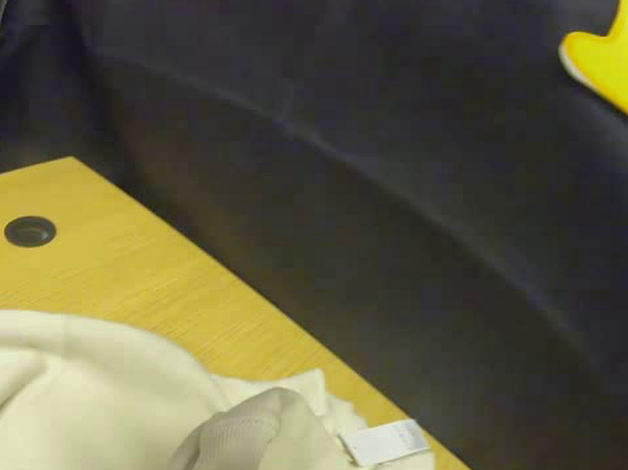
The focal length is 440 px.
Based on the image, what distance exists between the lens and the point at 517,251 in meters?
0.31

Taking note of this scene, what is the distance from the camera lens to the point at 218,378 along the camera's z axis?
313 mm

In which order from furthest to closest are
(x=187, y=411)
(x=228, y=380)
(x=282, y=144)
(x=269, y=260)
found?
(x=269, y=260)
(x=282, y=144)
(x=228, y=380)
(x=187, y=411)

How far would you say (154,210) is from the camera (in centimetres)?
49.0

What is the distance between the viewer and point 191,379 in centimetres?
29.4

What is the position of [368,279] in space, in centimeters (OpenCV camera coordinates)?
(5.0, 4.3, 38.4)

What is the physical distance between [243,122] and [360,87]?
0.380ft

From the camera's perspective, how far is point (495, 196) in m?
0.31

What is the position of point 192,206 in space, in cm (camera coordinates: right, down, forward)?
(-13.1, -3.8, 45.5)

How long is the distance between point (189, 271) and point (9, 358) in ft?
0.73

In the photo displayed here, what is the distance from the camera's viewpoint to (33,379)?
0.24m

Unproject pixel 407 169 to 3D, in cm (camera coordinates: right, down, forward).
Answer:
(7.7, -6.2, 33.7)

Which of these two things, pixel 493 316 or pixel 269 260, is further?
pixel 269 260

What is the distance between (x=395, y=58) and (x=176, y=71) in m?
0.22

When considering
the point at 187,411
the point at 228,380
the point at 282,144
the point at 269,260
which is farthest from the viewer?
the point at 269,260

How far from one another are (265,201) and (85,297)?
20.0cm

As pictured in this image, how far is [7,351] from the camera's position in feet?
0.80

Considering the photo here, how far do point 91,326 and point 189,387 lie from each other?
9.2cm

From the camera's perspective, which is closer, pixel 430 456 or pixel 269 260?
pixel 430 456

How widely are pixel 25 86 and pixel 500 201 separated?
0.66m

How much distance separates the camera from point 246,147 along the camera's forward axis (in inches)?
15.44

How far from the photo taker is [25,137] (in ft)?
1.87
